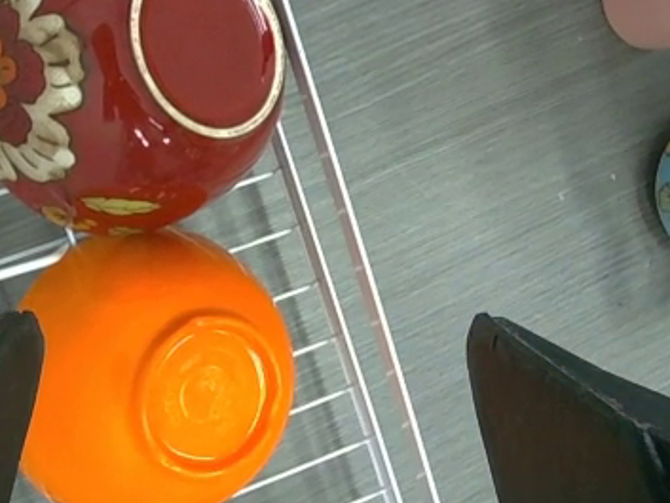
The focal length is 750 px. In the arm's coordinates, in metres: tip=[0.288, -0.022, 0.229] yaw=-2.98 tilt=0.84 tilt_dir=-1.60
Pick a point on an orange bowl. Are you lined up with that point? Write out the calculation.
Orange bowl: pixel (164, 401)
Spot straight below the gripper: (187, 267)
Offset right in the picture ≈ -0.010 m
Offset up in the picture ≈ -0.041 m
Picture right, in the arm's axes = (cos(yaw), sin(yaw)) = (cos(-2.98), sin(-2.98)) = (-0.987, -0.161)
Picture up, in the arm's axes = (-sin(yaw), cos(yaw)) = (0.161, -0.987)
Move = offset right * picture right + offset up * picture up = -0.010 * (-0.987, -0.161) + (-0.041) * (0.161, -0.987) = (0.003, 0.042) m
Target = tip + move = (0.288, -0.022) + (0.003, 0.042) = (0.291, 0.020) m
Length of the move = sqrt(0.003^2 + 0.042^2) = 0.042 m
Lined up (within 0.02 m)? 0.042 >= 0.02, so no
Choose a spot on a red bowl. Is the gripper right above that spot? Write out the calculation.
Red bowl: pixel (118, 50)
Spot straight below the gripper: (187, 267)
Offset right in the picture ≈ -0.025 m
Offset up in the picture ≈ 0.067 m
Picture right, in the arm's axes = (cos(yaw), sin(yaw)) = (cos(-2.98), sin(-2.98)) = (-0.987, -0.161)
Picture up, in the arm's axes = (-sin(yaw), cos(yaw)) = (0.161, -0.987)
Move = offset right * picture right + offset up * picture up = -0.025 * (-0.987, -0.161) + 0.067 * (0.161, -0.987) = (0.035, -0.062) m
Target = tip + move = (0.288, -0.022) + (0.035, -0.062) = (0.323, -0.084) m
Length of the move = sqrt(0.035^2 + (-0.062)^2) = 0.071 m
Lined up (within 0.02 m)? 0.071 >= 0.02, so no
